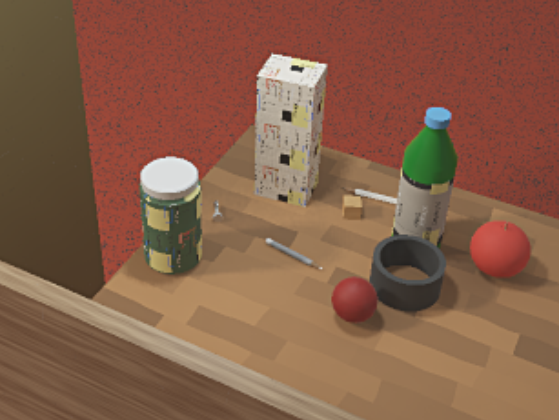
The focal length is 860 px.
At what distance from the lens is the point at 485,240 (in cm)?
112.8

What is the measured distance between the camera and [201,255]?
3.785ft

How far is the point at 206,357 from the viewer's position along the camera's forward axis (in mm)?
616

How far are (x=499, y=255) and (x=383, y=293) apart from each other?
0.16 m

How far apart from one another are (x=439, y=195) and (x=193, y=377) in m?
0.59

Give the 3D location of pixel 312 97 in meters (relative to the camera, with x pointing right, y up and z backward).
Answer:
(0.043, 0.149, -1.130)

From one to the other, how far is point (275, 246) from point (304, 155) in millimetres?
133

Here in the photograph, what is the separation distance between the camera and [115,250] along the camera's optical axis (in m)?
2.30

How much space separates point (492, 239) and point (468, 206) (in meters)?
0.15

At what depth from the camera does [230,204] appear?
125.3 centimetres

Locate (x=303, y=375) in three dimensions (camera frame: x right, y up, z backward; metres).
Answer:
(0.027, -0.193, -1.024)

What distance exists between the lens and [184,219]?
3.532 ft

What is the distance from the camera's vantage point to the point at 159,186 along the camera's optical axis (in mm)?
1051

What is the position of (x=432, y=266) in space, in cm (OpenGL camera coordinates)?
(19.9, -7.3, -114.0)

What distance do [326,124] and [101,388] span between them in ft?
7.11

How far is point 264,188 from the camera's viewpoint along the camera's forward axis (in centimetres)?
125.6

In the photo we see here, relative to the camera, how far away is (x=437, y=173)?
108.9 cm
